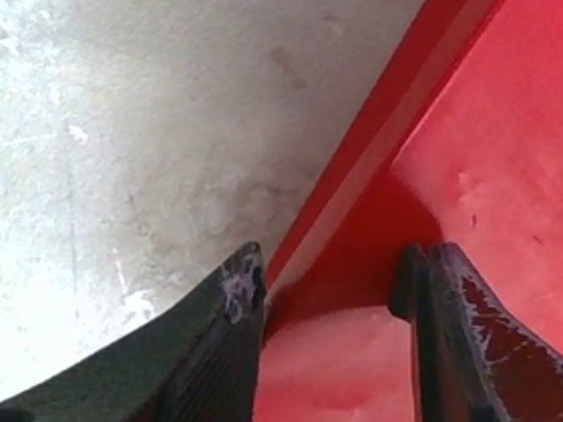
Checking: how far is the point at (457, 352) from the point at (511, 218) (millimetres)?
57 mm
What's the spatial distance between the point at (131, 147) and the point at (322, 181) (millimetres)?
45 mm
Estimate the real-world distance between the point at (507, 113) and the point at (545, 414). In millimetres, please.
74 mm
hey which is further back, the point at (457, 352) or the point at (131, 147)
The point at (131, 147)
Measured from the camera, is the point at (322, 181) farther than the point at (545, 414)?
Yep
